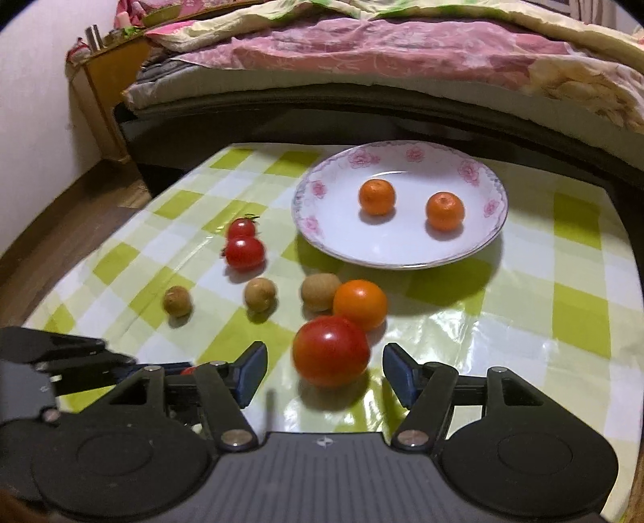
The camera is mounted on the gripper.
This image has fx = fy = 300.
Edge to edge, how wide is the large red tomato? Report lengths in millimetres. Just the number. 42
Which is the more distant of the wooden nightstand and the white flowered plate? wooden nightstand
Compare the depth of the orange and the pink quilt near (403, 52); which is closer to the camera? orange
